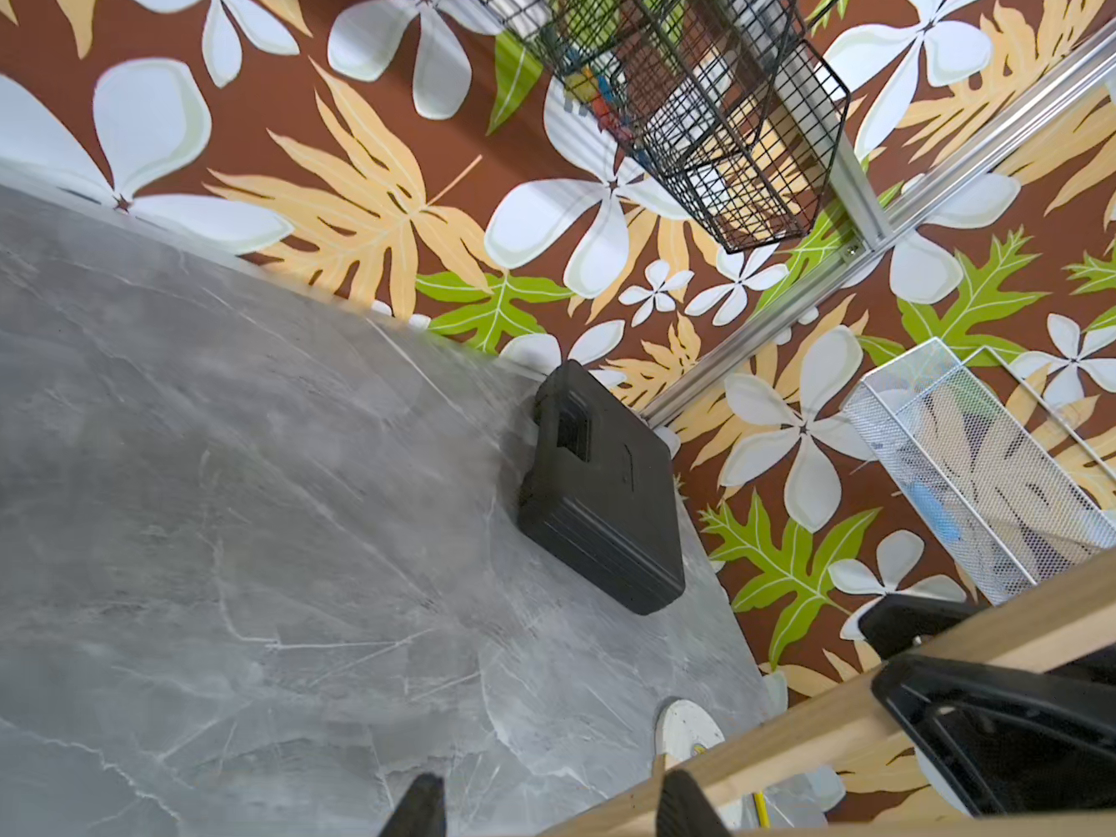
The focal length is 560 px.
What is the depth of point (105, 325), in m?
0.35
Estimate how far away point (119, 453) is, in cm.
32.1
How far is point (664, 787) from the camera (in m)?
0.09
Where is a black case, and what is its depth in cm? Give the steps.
Position in the image: (595, 488)
Opposite edges: (538, 436), (683, 568)
Apparent size = sqrt((683 - 538)^2 + (568 - 436)^2) = 196 px
Actual size ≈ 19.9 cm
Depth = focal length * actual size / apparent size = 560 * 19.9 / 196 = 56.9 cm
